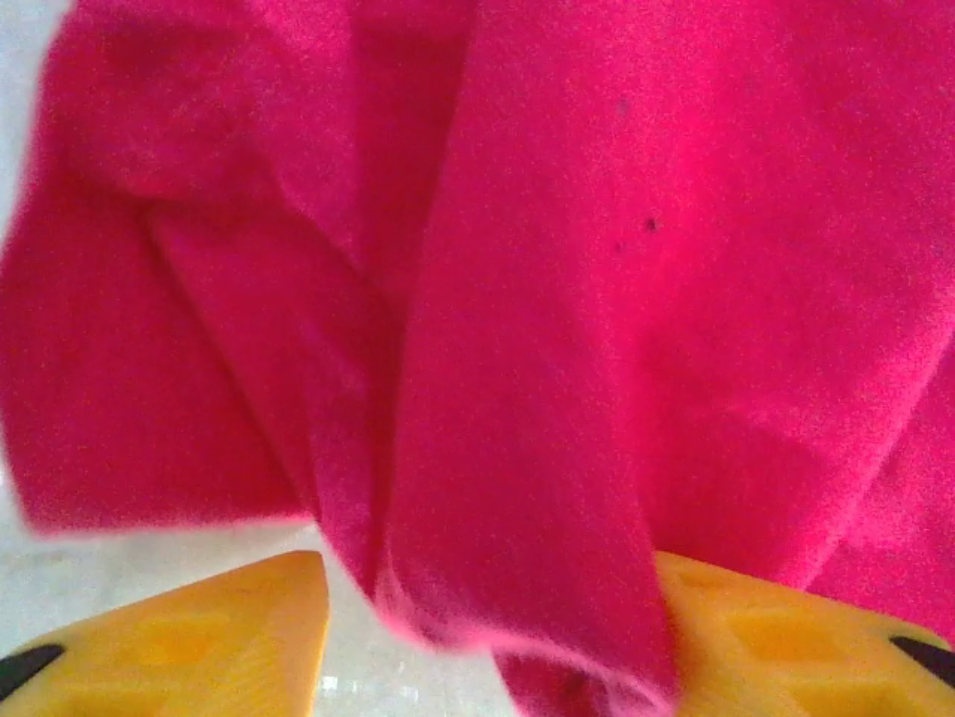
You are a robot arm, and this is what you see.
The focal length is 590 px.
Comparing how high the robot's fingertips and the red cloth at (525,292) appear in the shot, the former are lower.
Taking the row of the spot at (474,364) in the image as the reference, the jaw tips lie below it.
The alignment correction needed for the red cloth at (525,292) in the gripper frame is 0.007 metres to the right and 0.046 metres up.
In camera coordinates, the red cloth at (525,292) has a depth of 0.078 metres.
